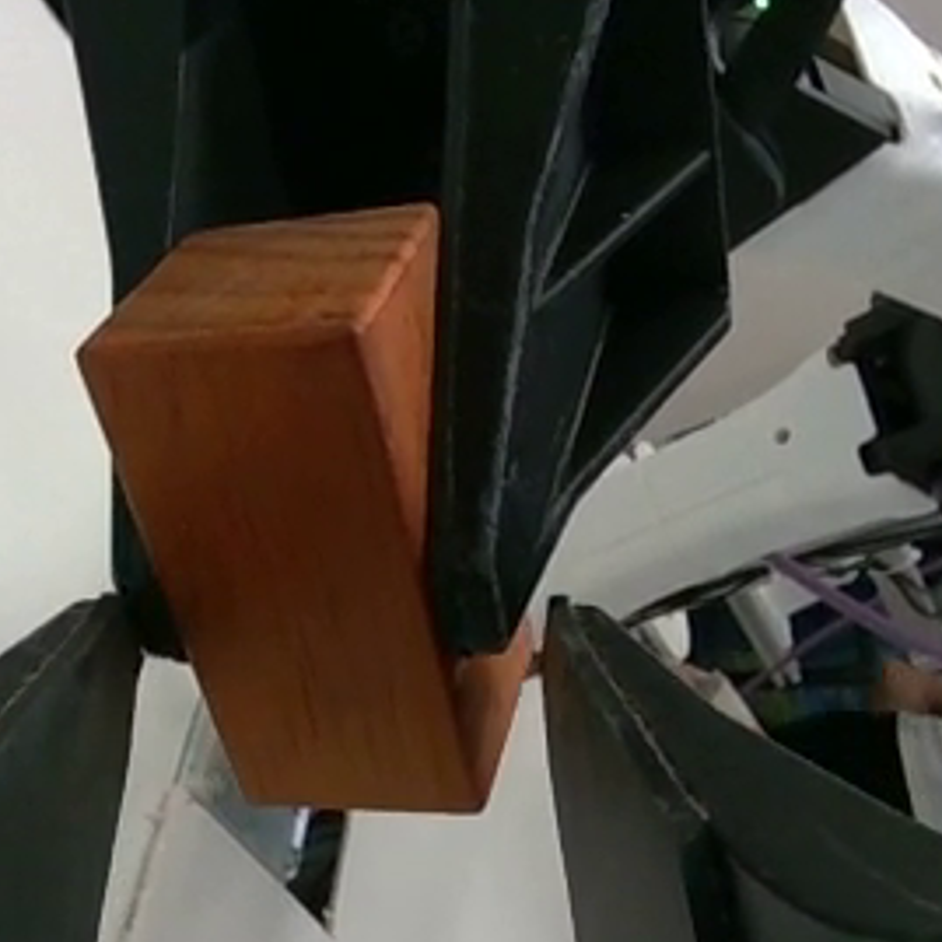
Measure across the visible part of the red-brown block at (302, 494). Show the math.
Actual span ≈ 6.5 cm
Endpoints: (245, 229), (370, 807)
Span in pixels = √((370 - 245)² + (807 - 229)²) = 591 px
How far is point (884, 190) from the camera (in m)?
0.348
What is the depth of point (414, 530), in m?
0.133
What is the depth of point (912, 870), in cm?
7.6
